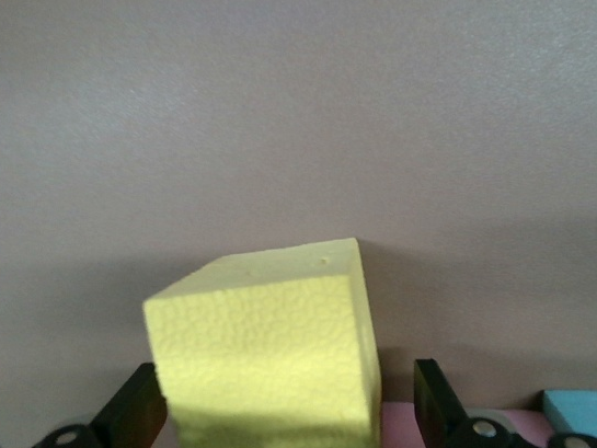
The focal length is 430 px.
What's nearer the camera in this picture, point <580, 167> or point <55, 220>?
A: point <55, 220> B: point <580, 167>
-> B
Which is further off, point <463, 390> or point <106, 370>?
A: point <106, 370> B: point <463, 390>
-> A
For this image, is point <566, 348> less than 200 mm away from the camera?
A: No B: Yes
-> B
